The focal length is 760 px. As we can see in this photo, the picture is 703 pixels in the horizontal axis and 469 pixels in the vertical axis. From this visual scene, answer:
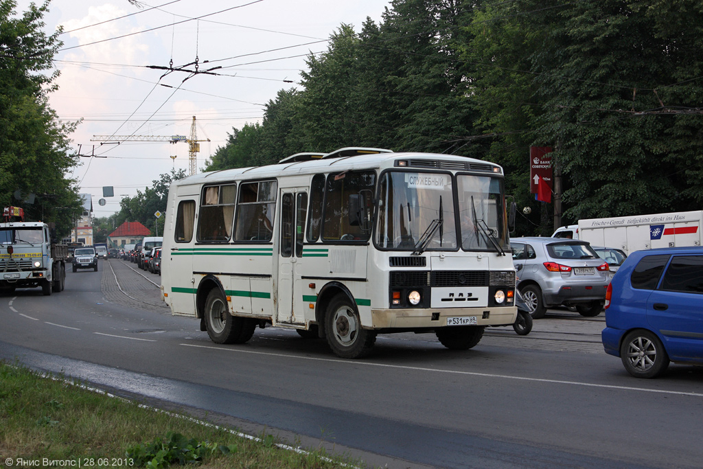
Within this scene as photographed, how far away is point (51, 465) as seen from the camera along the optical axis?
525 cm

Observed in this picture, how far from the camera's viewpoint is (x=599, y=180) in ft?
114

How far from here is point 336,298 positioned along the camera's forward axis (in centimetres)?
1147

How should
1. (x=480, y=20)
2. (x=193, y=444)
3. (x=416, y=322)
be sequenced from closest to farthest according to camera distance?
(x=193, y=444) < (x=416, y=322) < (x=480, y=20)

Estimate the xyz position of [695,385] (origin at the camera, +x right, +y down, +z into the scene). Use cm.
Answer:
(390, 171, 865)

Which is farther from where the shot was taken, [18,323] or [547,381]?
[18,323]

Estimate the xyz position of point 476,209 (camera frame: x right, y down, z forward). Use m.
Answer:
(1.86, -0.37, 11.40)

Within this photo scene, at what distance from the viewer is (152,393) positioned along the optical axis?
896 cm

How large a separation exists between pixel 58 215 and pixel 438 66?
1767 inches

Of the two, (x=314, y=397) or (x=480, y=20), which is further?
(x=480, y=20)

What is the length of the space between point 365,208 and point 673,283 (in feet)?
13.6

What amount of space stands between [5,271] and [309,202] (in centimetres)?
2270

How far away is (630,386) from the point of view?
8.70 m

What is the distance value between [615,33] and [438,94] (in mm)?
15013

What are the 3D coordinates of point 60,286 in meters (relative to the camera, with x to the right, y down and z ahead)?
(-13.28, 2.35, 34.91)

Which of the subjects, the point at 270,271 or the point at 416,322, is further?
the point at 270,271

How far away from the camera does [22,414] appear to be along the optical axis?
6914 millimetres

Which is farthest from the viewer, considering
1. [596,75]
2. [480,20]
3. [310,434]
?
[480,20]

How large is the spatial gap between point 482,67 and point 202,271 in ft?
112

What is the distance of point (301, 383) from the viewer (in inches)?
372

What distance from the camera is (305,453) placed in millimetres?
5648

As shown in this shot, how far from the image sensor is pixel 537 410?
24.5 feet

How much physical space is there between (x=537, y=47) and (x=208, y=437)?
1515 inches
